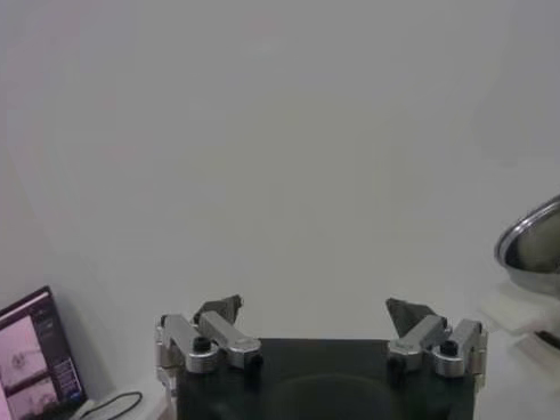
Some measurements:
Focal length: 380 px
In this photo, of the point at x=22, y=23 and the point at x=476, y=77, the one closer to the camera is the point at x=476, y=77.
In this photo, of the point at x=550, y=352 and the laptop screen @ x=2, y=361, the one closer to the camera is the point at x=550, y=352.
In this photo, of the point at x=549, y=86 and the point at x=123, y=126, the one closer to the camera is the point at x=549, y=86.
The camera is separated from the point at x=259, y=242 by 73 centimetres.
